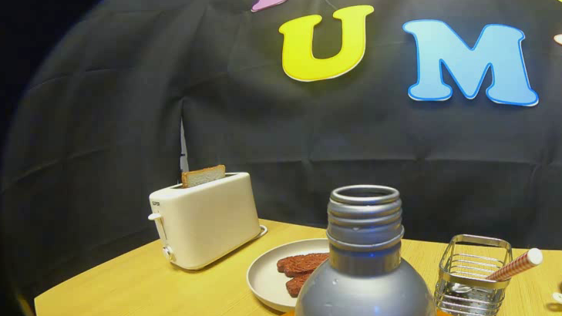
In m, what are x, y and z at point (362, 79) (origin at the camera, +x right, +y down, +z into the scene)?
(0.195, -0.248, 0.622)

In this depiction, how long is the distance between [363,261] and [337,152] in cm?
59.7

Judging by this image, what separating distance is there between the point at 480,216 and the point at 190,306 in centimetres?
61.7

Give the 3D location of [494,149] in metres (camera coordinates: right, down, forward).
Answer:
(0.452, -0.050, 0.411)

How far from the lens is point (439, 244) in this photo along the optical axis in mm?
353

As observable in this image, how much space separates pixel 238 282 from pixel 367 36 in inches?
28.89

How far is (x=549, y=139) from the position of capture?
0.322 metres

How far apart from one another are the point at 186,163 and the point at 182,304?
33.46 inches

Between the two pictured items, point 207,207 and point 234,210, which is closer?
point 207,207

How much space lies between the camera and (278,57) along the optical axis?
80.5 cm

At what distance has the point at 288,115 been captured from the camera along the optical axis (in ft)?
2.509

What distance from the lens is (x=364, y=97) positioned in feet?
2.027

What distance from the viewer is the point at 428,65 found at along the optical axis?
515 millimetres

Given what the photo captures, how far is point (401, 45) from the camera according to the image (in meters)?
0.560

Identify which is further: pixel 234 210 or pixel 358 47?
pixel 358 47

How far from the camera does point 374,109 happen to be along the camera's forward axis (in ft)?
1.968

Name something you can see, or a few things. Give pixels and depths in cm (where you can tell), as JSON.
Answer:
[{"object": "bottle", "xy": [365, 309], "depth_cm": 7.0}, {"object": "pale wooden worktop", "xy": [178, 300], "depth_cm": 31.4}, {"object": "plate", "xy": [270, 270], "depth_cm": 37.3}, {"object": "wire basket", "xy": [473, 278]}, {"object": "white toaster", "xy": [206, 217], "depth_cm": 45.8}]

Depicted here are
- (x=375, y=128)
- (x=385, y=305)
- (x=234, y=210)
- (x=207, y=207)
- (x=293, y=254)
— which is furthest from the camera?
(x=375, y=128)
